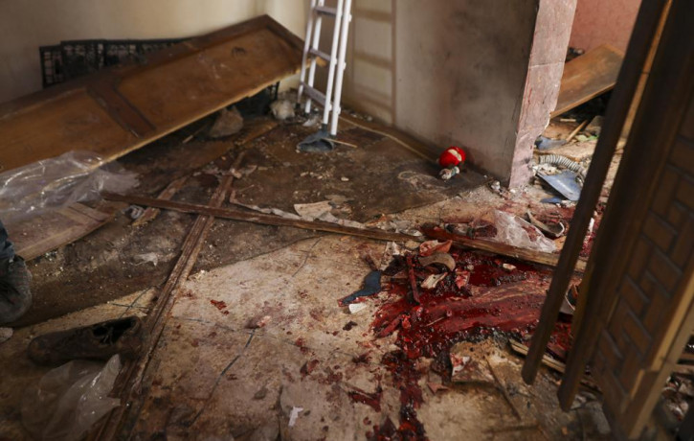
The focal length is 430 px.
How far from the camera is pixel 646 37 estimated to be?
1.14 m

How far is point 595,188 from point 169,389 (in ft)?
6.16

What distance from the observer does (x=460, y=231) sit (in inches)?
118

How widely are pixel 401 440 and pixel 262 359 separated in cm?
75

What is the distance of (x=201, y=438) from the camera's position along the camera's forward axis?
5.78 feet

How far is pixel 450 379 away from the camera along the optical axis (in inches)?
77.4

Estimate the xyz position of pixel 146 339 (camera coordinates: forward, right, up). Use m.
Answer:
(2.13, -0.98, -0.59)

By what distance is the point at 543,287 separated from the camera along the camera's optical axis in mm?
2496

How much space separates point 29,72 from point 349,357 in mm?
4412

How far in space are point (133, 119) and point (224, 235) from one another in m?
1.71

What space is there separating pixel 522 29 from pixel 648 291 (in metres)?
2.39

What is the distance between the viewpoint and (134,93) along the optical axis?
4.12 metres

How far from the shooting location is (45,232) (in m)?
2.83

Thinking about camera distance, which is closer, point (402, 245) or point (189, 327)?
point (189, 327)

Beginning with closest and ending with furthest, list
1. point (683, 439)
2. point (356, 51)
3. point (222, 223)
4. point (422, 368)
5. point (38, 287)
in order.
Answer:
1. point (683, 439)
2. point (422, 368)
3. point (38, 287)
4. point (222, 223)
5. point (356, 51)

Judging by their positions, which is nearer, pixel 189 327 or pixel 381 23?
pixel 189 327

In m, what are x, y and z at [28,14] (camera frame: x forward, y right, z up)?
(4.12, -3.02, 1.95)

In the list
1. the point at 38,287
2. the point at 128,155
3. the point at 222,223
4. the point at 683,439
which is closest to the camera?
the point at 683,439

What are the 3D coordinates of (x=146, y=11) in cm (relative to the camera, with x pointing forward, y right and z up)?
(461, -212, 221)

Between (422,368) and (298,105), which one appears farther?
(298,105)

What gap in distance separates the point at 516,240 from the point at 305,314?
150 cm

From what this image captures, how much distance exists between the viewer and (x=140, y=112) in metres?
3.98

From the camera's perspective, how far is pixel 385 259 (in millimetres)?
2770
